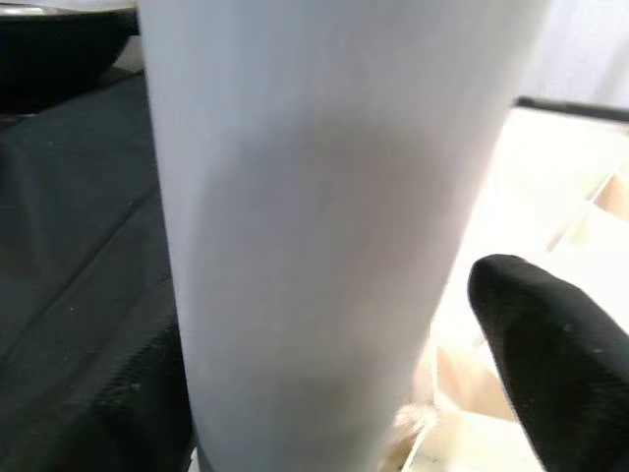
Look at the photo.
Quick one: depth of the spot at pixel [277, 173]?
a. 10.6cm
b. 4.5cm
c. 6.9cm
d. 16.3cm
b
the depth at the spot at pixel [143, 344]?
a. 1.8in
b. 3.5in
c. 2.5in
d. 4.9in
c
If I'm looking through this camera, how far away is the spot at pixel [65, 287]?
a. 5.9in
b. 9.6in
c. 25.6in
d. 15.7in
b
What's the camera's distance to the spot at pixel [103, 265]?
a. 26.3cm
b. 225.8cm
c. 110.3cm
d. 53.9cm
a
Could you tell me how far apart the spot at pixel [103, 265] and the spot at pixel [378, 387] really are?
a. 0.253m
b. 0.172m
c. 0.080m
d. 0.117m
a
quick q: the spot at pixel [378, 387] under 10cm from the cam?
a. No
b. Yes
b
